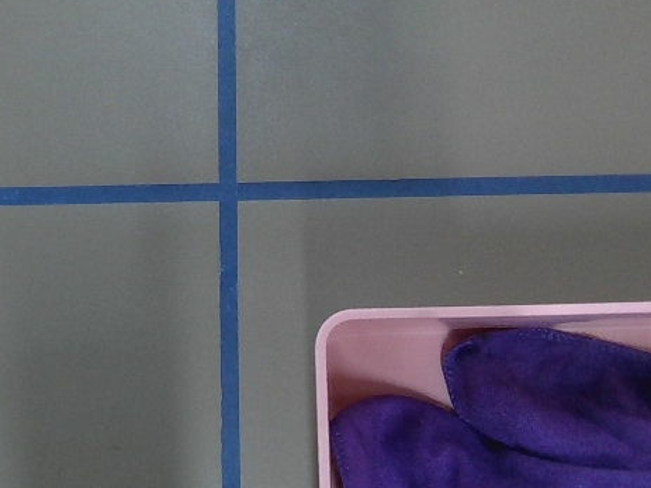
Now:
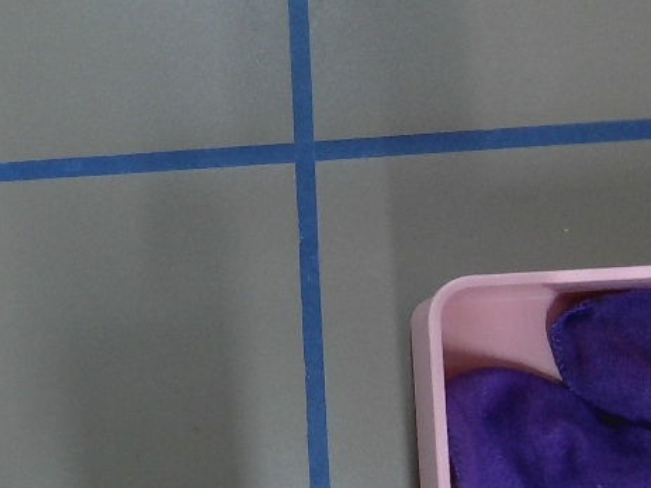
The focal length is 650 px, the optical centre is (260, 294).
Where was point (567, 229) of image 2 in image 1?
[462, 272]
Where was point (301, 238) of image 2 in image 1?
[222, 270]
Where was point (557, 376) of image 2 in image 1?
[449, 404]
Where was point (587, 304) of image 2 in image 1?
[473, 339]
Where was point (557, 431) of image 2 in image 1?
[445, 454]
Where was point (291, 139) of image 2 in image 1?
[216, 180]
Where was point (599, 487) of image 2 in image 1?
out of view
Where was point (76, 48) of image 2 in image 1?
[20, 87]
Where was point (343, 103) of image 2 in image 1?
[265, 149]
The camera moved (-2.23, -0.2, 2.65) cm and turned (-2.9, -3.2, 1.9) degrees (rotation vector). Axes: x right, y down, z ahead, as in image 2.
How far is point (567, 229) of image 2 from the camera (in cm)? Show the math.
In image 1: (462, 272)
Lens distortion: small
Corrected for the turn = (462, 272) rotated by (2.9, 3.2, -1.9) degrees = (502, 231)
Parallax in x = 502 - 567 = -65 px
Pixels from centre = 502 - 260 = 242 px
Depth = (focal length · move right - pixels from centre · move ahead) / parallax = (650 · (-2.23) - 242 · 2.65) / (-65) = (-1449.5 - 641.3) / (-65) = -2090.8 / (-65) = 32.2 cm
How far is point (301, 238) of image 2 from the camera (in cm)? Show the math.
In image 1: (222, 270)
Lens distortion: small
Corrected for the turn = (222, 270) rotated by (2.9, 3.2, -1.9) degrees = (257, 238)
Parallax in x = 257 - 301 = -44 px
Pixels from centre = 257 - 260 = -3 px
Depth = (focal length · move right - pixels from centre · move ahead) / parallax = (650 · (-2.23) - (-3) · 2.65) / (-44) = (-1449.5 - (-7.95)) / (-44) = -1441.55 / (-44) = 32.8 cm
